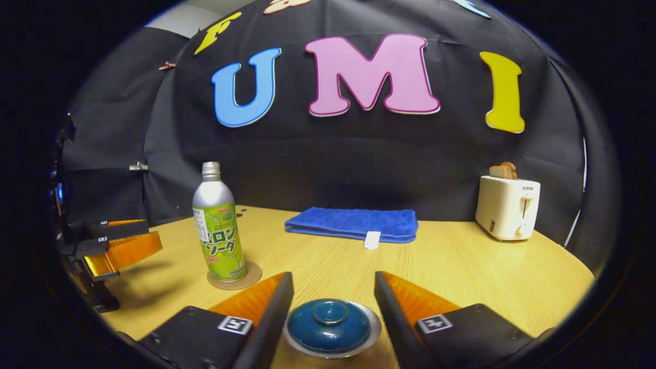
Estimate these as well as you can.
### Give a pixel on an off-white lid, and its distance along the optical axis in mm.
not found

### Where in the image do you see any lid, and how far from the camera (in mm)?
330,326, 96 millimeters

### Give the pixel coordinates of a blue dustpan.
not in this picture

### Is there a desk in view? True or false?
true

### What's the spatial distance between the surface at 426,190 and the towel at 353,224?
254 millimeters

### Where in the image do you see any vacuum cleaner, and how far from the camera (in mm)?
no vacuum cleaner in this image

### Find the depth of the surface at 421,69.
397 millimeters

